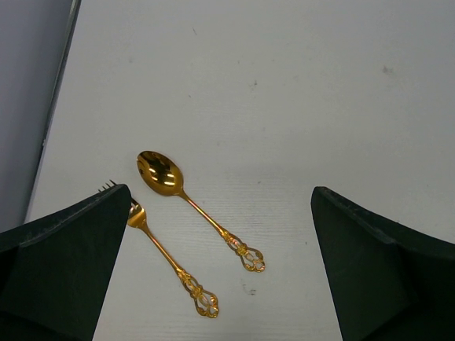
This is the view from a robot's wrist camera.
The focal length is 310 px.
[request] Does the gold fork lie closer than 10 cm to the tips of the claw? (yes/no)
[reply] no
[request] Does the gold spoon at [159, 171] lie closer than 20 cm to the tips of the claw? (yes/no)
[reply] no
